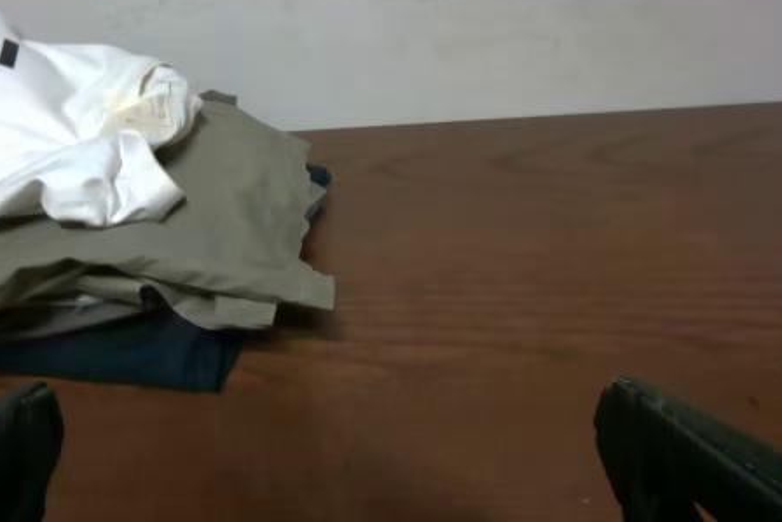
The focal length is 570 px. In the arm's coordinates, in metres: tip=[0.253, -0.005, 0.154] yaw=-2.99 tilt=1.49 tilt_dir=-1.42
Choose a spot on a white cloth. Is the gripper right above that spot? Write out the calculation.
White cloth: pixel (21, 128)
Where the gripper would land: below the image
Error right in the image: about -0.194 m
Error up in the image: about 0.262 m
Image right, in the arm's axes = (cos(yaw), sin(yaw)) = (cos(-2.99), sin(-2.99)) = (-0.989, -0.151)
Image up, in the arm's axes = (-sin(yaw), cos(yaw)) = (0.151, -0.989)
Move = error right * image right + error up * image up = -0.194 * (-0.989, -0.151) + 0.262 * (0.151, -0.989) = (0.231, -0.230) m
Goal = tip + move = (0.253, -0.005) + (0.231, -0.230) = (0.484, -0.235) m
Distance to move = sqrt(0.231^2 + (-0.230)^2) = 0.326 m
Lined up (within 0.02 m)? 0.326 >= 0.02, so no
